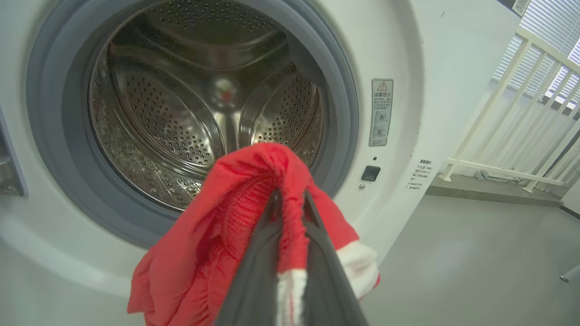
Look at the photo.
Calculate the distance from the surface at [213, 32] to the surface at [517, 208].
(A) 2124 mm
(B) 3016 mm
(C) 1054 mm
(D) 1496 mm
A
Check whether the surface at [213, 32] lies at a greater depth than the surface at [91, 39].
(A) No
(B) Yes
B
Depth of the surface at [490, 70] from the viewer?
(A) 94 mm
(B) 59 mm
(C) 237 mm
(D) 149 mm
C
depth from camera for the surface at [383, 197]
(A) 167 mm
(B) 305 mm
B
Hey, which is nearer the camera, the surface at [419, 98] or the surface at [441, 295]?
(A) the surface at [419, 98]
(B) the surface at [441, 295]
A
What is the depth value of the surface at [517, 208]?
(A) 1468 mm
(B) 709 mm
A
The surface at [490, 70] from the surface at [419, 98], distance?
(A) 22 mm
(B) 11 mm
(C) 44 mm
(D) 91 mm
D
